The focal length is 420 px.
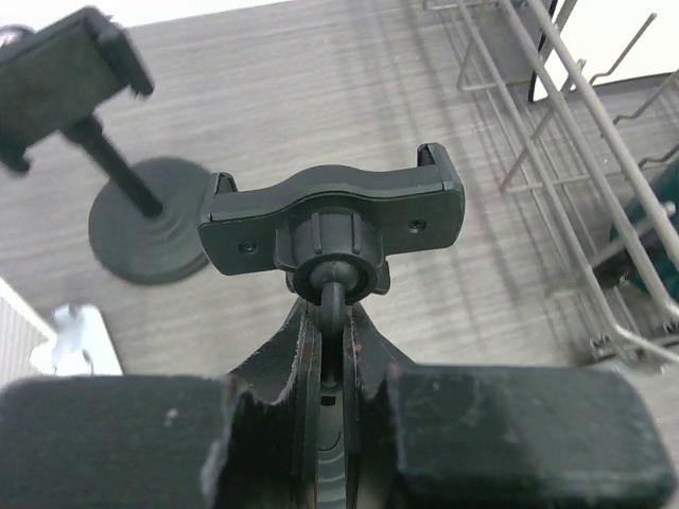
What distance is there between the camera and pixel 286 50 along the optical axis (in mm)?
414

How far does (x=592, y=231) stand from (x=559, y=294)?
6.4 cm

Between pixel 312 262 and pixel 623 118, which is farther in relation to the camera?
pixel 623 118

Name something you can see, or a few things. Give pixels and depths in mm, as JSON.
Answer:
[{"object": "black phone stand", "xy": [331, 207], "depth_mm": 108}]

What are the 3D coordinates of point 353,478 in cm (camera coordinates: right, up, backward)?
(0.2, -3.5, -6.5)

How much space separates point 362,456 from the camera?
0.178ft

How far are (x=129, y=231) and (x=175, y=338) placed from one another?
0.090 metres

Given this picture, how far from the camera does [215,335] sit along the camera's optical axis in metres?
0.307

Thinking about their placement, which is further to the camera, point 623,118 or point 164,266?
point 623,118

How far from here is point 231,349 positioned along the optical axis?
30.3 cm

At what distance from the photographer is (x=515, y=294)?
31.9 centimetres

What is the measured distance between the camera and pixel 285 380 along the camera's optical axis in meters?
0.076

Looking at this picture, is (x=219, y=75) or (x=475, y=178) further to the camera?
(x=219, y=75)

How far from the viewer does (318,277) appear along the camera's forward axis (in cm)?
10.8

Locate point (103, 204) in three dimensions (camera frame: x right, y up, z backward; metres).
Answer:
(-0.188, 0.042, -0.328)

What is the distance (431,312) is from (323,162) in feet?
0.517

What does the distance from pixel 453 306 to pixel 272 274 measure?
14.1 cm

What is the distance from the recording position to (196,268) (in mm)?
320
